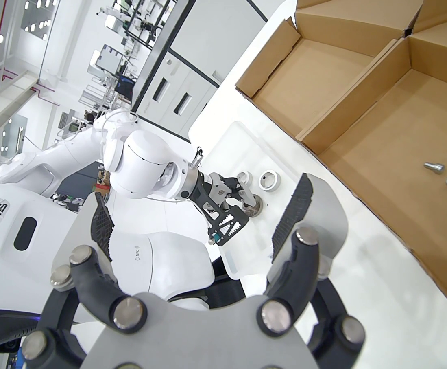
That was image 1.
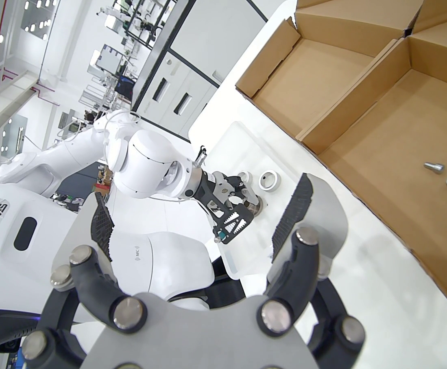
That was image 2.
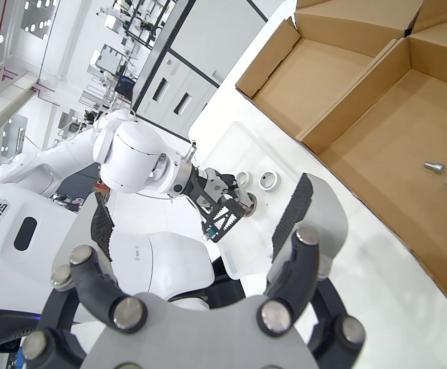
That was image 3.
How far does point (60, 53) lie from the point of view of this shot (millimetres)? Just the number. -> 4217
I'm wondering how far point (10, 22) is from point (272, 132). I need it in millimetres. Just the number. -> 6910
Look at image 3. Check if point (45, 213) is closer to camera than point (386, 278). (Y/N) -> N
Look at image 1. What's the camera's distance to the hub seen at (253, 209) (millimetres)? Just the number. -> 452
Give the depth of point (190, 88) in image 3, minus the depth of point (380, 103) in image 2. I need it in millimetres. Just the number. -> 619
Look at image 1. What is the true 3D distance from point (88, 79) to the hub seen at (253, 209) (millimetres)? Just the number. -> 6264
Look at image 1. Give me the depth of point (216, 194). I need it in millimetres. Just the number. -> 380
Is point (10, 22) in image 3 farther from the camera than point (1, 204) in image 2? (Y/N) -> Y
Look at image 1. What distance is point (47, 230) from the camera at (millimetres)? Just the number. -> 339
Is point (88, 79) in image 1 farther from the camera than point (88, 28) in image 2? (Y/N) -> Y
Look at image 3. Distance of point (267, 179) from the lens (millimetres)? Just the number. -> 470
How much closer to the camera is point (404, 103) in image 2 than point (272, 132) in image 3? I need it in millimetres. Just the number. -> 193
